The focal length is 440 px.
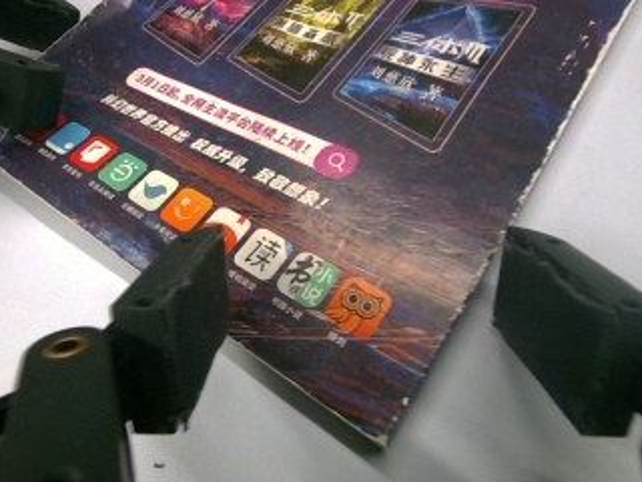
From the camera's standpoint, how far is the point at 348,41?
0.150m

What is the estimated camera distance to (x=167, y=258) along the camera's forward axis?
0.081m

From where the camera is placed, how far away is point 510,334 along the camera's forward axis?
93 mm

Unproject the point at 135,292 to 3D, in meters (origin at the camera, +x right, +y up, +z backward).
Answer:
(-0.029, -0.008, -0.070)

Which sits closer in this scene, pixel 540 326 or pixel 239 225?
pixel 540 326

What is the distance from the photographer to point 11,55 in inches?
5.21

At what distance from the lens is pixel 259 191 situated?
0.125m

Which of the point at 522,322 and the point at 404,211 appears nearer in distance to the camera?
the point at 522,322

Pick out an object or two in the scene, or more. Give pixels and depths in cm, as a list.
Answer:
- magazine (352, 121): 13.2 cm

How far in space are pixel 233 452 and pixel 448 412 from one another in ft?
0.158

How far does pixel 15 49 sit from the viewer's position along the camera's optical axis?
19.3 cm

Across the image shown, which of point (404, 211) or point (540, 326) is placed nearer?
point (540, 326)

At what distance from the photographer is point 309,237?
11.4cm

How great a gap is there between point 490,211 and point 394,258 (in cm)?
2.7

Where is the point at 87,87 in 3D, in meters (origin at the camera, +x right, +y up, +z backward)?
(-0.088, 0.058, -0.164)

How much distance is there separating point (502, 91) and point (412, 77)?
0.090 feet

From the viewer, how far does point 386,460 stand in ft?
0.299

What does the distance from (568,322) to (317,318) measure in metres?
0.053
